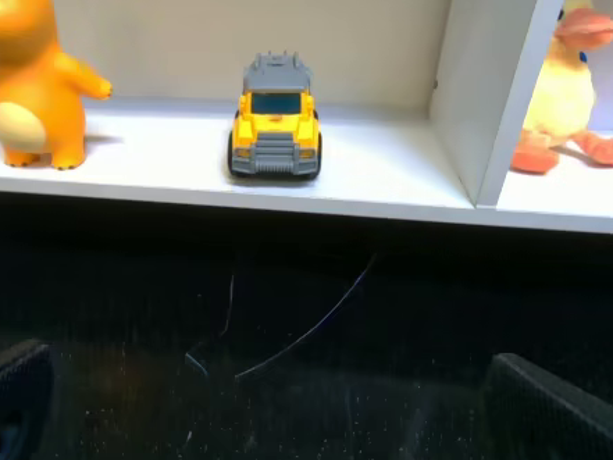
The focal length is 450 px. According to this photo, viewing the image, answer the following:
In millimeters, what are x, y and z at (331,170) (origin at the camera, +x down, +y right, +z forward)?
(-43, 17, 332)

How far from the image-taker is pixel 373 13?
41.5 cm

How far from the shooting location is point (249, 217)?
0.44 meters

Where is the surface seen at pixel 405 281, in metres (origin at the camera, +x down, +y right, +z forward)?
(0.041, 0.077, 0.373)

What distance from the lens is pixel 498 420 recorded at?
0.322 feet

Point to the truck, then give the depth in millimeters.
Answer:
[275,114], 288 millimeters

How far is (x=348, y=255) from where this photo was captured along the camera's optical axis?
0.40 metres

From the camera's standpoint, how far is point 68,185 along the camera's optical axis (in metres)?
0.30

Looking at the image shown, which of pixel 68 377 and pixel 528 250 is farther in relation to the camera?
pixel 528 250

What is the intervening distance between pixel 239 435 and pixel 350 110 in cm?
31.5

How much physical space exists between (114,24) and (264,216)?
240 millimetres

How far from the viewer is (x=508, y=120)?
10.63 inches

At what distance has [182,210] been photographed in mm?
444

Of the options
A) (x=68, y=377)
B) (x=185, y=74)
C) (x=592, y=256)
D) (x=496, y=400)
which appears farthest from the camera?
(x=185, y=74)

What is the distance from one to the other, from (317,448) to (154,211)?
11.22 inches

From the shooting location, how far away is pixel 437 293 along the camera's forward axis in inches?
14.33

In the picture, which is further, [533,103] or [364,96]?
[364,96]

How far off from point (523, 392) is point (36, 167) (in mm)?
335
